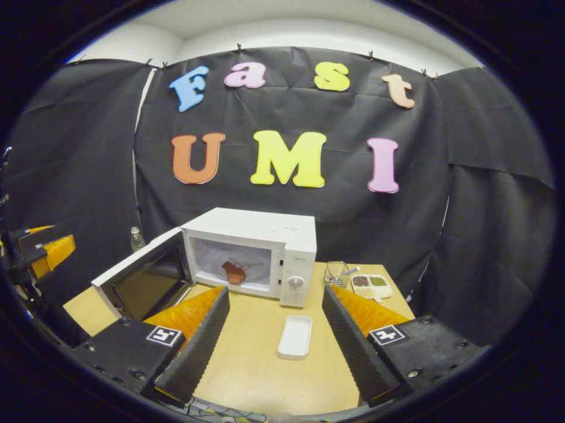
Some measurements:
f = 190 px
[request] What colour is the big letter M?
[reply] The big letter M is yellow.
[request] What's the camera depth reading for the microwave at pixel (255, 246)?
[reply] 51.0 cm
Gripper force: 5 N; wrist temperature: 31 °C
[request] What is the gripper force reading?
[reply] The gripper force reading is 5 N.
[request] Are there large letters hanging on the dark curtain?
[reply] Yes, there are large letters on the dark curtain.
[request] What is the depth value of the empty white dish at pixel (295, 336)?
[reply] 39.4 cm
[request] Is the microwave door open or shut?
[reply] The microwave door is open.
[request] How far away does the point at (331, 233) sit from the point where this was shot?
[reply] 92.8 cm
